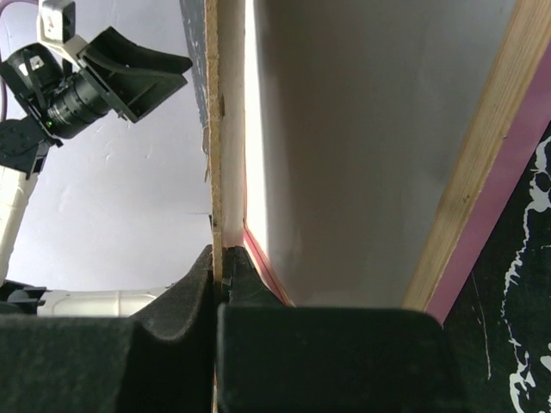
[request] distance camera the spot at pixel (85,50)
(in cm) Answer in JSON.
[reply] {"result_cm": 41.6}
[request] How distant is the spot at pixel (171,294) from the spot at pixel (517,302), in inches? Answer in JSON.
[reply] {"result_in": 6.0}
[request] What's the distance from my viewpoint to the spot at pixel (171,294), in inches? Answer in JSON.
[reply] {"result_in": 3.6}
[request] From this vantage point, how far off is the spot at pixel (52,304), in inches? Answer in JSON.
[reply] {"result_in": 19.7}
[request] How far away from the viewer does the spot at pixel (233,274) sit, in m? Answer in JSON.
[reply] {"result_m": 0.107}
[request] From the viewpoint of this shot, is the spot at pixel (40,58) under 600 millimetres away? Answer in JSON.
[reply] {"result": true}
